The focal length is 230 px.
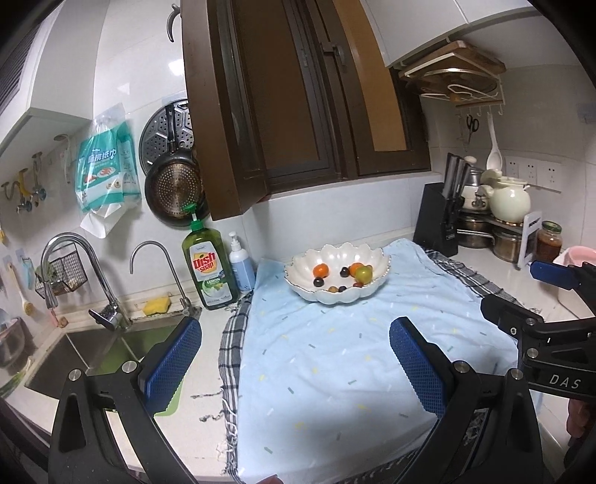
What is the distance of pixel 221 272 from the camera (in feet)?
1.919

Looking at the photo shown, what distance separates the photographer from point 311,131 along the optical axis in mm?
746

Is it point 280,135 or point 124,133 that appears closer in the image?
point 124,133

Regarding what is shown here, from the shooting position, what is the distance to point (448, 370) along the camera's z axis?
0.205 feet

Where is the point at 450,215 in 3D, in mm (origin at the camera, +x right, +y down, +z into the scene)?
(462, -113, 566)

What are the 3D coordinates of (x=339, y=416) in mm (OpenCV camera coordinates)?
(63, 231, 261)

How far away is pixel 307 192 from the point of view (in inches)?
26.31

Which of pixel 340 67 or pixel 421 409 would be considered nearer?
pixel 421 409

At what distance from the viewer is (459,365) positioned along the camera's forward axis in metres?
0.063

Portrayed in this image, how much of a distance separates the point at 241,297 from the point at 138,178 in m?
0.489

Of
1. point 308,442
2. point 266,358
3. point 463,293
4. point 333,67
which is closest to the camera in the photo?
point 308,442

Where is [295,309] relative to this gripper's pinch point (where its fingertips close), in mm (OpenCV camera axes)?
(0, 101, 409)

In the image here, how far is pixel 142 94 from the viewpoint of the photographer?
0.457 meters

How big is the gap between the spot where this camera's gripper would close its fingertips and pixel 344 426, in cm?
24.1

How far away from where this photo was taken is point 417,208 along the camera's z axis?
759 mm

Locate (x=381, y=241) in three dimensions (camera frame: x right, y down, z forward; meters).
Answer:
(0.299, -0.043, 0.759)

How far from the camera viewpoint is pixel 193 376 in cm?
37.4

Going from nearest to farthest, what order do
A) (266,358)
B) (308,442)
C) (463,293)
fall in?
(308,442), (266,358), (463,293)

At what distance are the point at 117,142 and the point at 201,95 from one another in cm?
38.0

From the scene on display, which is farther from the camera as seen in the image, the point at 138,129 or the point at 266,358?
the point at 138,129

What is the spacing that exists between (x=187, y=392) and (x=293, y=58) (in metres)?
1.054

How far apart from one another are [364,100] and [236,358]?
869 millimetres

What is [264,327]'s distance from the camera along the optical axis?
0.496 meters

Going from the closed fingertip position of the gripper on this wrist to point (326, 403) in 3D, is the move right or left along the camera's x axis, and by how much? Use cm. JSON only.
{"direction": "right", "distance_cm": 4.6}

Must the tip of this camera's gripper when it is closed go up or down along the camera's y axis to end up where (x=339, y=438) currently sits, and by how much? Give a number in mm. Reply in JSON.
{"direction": "down", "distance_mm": 211}

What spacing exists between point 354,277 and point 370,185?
317 mm

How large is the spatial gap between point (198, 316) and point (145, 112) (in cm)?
64.3
